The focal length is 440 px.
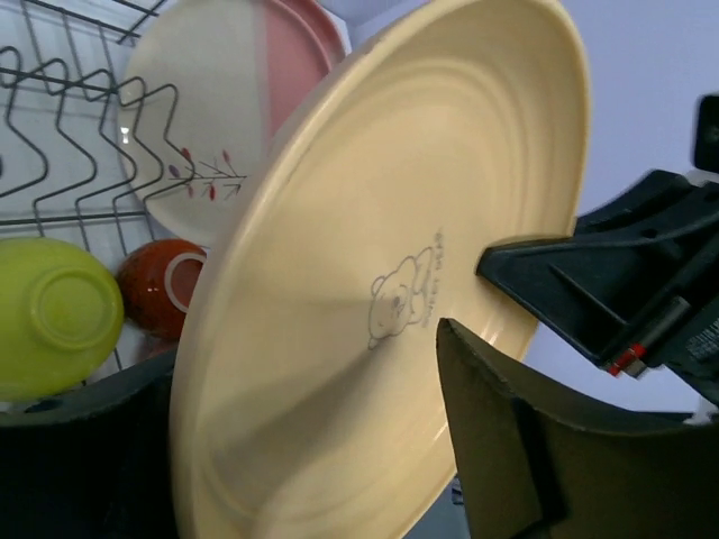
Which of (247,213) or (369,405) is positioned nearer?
(247,213)

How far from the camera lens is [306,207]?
106mm

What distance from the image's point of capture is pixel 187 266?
34.8 cm

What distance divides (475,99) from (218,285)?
11.0 cm

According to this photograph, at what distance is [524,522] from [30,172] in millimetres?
399

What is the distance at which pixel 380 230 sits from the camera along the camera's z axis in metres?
0.140

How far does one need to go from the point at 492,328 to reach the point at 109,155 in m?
0.360

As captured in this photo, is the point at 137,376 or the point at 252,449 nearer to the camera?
the point at 137,376

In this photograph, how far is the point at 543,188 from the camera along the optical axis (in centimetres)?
19.6

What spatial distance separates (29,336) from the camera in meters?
0.252

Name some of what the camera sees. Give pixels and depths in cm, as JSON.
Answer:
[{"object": "plate", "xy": [371, 292], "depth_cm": 14.7}, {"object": "twig drawing", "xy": [211, 177], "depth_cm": 37.8}]

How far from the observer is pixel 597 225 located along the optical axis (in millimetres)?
219

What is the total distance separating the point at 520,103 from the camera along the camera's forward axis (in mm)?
158

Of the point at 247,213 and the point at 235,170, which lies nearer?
the point at 247,213

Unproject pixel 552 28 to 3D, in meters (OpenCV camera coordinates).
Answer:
(0.055, -0.070, 0.124)

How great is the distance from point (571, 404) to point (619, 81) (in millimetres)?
799

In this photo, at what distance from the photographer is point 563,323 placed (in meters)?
0.217

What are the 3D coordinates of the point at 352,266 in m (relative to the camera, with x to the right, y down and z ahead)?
(-0.002, -0.002, 0.133)
